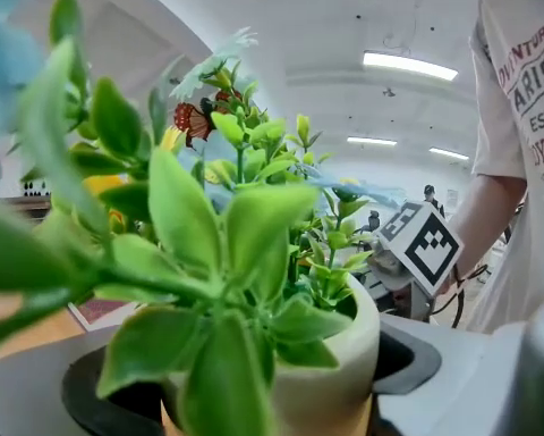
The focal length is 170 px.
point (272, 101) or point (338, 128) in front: point (272, 101)
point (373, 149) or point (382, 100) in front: point (382, 100)
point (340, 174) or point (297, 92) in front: point (297, 92)
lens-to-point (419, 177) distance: 4.2 meters
